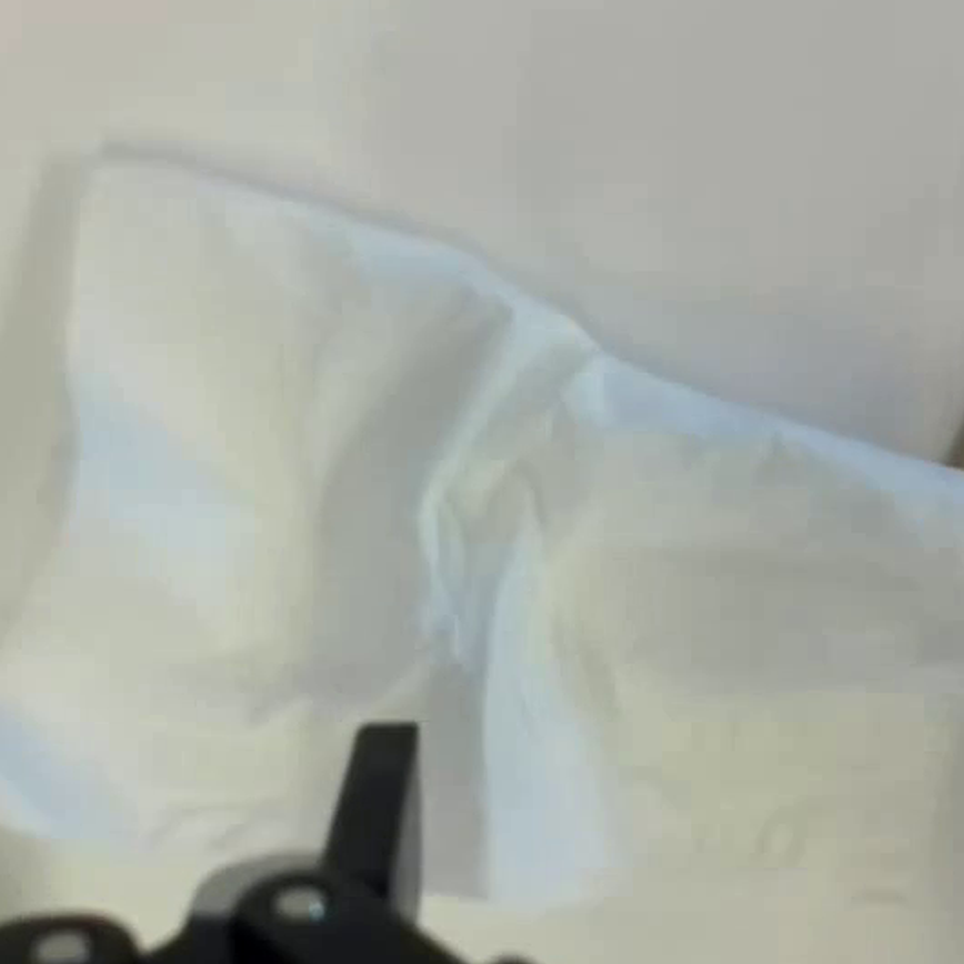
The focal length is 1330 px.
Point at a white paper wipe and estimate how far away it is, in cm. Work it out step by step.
Pixel: (422, 522)
Edges: (489, 895), (603, 350)
Size in the image = √((603 - 489)² + (895 - 350)²) = 557 px
Real size ≈ 9.6 cm
Distance = focal length · real size / size in the image = 1330 · 9.6 / 557 = 22.9 cm
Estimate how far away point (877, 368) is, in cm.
23.5
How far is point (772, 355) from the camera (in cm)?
22.8
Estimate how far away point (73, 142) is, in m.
0.18
